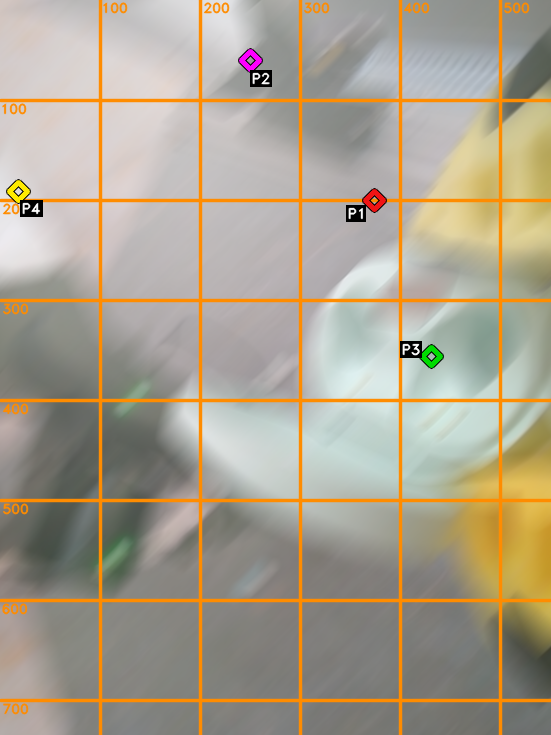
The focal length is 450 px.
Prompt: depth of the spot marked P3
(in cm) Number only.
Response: 8.2

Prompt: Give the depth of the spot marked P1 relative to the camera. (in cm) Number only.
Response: 44.5

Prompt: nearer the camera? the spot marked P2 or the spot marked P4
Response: spot marked P4

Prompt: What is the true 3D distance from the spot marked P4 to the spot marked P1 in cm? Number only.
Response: 32.9

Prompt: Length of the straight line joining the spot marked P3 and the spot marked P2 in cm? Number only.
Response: 42.2

